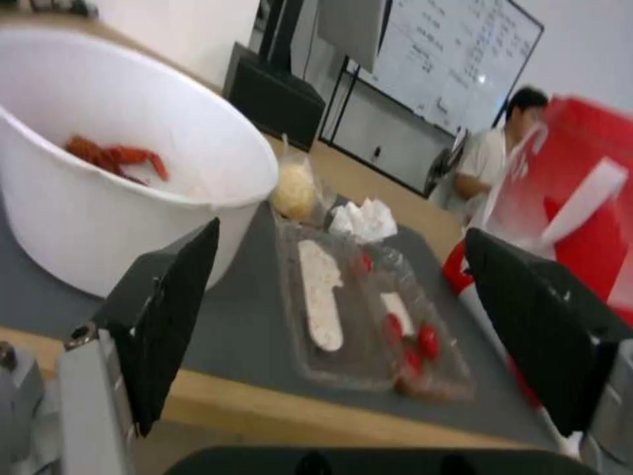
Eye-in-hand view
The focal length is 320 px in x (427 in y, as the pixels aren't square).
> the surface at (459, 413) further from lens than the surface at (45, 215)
yes
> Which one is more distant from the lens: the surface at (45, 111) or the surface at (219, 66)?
the surface at (219, 66)
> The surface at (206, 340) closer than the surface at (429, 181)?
yes
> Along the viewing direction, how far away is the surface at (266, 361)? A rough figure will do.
about 27 cm
